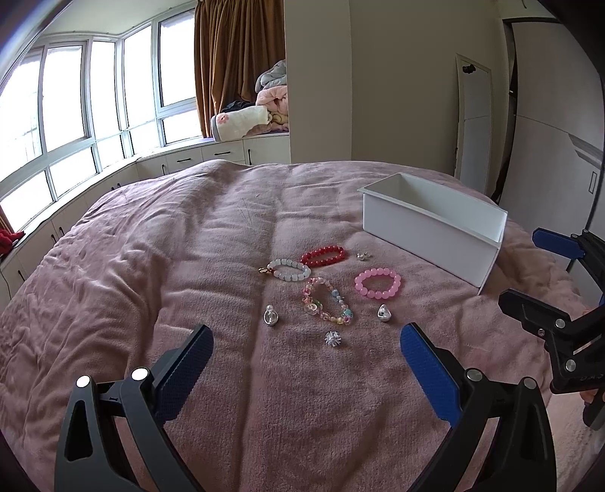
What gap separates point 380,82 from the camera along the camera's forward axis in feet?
3.474

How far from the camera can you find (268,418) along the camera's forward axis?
7.64 inches

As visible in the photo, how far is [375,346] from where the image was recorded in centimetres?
26.8

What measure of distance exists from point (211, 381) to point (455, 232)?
40.1 cm

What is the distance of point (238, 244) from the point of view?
415 millimetres

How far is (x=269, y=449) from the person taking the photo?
0.168 meters

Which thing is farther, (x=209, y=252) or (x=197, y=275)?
(x=209, y=252)

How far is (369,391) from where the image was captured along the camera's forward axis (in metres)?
0.221

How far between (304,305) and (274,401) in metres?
0.141

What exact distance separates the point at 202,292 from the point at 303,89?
49.87 inches

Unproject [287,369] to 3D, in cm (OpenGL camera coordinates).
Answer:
(-2.0, -12.2, -24.1)

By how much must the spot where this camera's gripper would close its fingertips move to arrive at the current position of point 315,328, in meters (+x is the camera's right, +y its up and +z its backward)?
(0.014, -0.052, -0.161)

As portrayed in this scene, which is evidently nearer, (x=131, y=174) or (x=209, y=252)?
(x=209, y=252)

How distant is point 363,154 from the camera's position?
1353mm

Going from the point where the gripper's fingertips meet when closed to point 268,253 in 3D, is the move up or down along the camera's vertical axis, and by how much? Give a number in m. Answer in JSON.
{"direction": "up", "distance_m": 0.049}

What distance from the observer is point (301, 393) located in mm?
219

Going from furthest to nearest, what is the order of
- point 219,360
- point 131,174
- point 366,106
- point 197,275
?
point 131,174
point 366,106
point 197,275
point 219,360

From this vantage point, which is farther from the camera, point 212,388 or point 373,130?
point 373,130

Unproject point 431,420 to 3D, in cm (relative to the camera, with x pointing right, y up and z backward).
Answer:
(13.9, -17.5, -18.2)

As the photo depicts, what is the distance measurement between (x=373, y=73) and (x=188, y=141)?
1.701 metres

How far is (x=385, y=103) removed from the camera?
3.759 feet

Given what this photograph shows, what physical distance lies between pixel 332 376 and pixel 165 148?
234.6cm

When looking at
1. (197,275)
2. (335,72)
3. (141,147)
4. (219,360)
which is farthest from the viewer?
(141,147)

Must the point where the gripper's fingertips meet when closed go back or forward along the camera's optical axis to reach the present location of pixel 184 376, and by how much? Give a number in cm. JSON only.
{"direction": "back", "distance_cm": 5.5}

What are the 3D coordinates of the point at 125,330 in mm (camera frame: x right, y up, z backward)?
(-261, -101, -251)

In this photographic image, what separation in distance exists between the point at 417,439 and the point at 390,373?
0.091 metres

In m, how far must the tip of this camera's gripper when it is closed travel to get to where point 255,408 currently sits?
0.149
